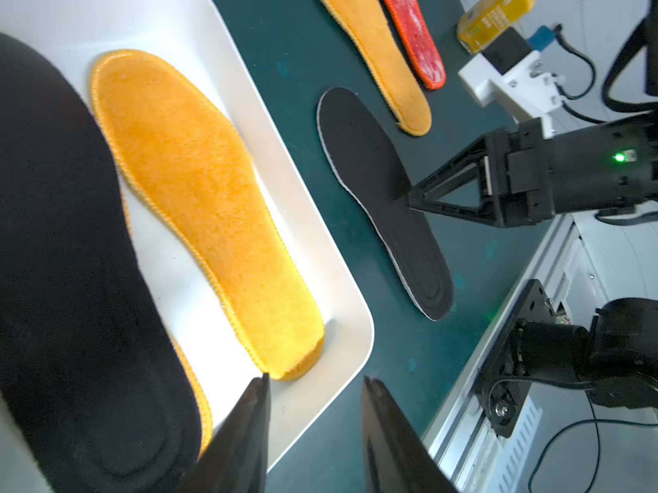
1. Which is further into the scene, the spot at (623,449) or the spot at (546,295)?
The spot at (623,449)
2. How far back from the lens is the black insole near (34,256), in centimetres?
12.3cm
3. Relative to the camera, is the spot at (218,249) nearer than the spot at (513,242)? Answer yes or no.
Yes
